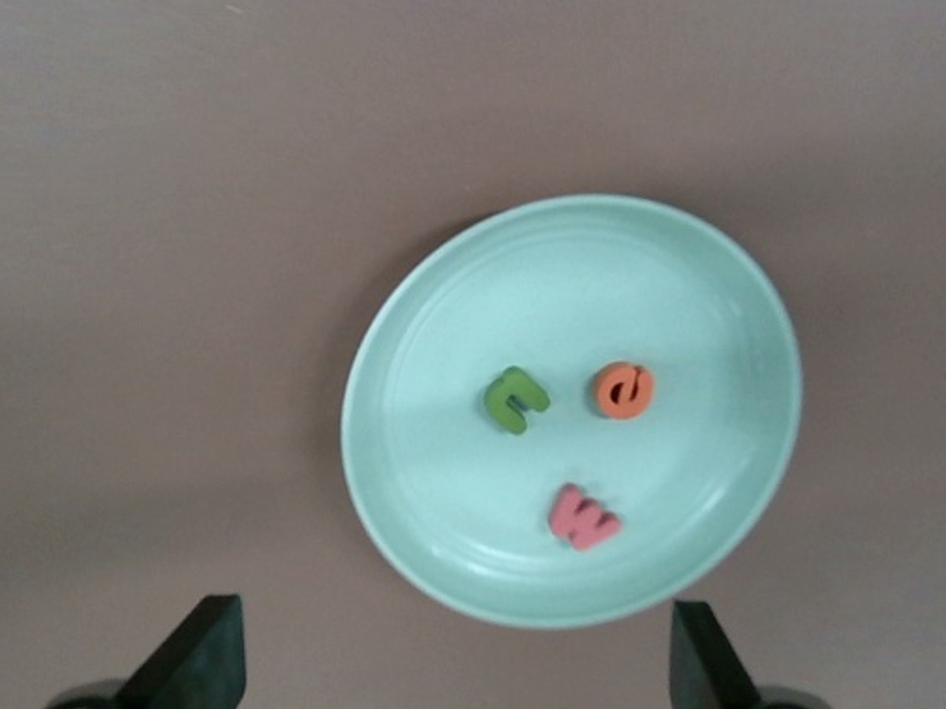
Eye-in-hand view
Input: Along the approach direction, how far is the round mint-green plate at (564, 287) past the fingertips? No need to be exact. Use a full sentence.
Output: Along where the gripper points, the separation between its tips and the round mint-green plate at (564, 287) is 0.15m.
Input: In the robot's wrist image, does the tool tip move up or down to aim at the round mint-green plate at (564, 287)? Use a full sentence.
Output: Going by the hand-eye camera, the hand must shift toward the round mint-green plate at (564, 287) up.
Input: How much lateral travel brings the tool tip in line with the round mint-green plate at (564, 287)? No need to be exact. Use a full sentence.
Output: In the left-right direction, the round mint-green plate at (564, 287) is displaced from the claw by 0.03m right.
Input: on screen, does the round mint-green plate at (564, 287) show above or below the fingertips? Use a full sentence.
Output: The round mint-green plate at (564, 287) appears above the fingertips in the image.
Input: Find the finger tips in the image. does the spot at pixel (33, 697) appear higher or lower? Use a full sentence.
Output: The spot at pixel (33, 697) is lower in the image.
